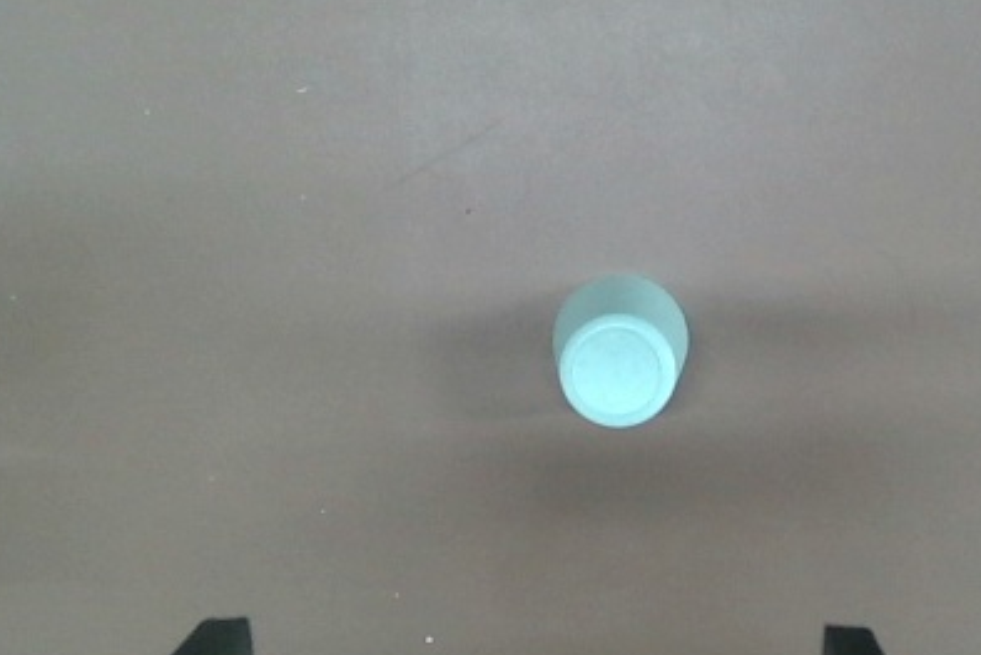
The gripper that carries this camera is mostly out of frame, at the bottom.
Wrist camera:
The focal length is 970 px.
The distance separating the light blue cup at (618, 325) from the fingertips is 0.290 m.
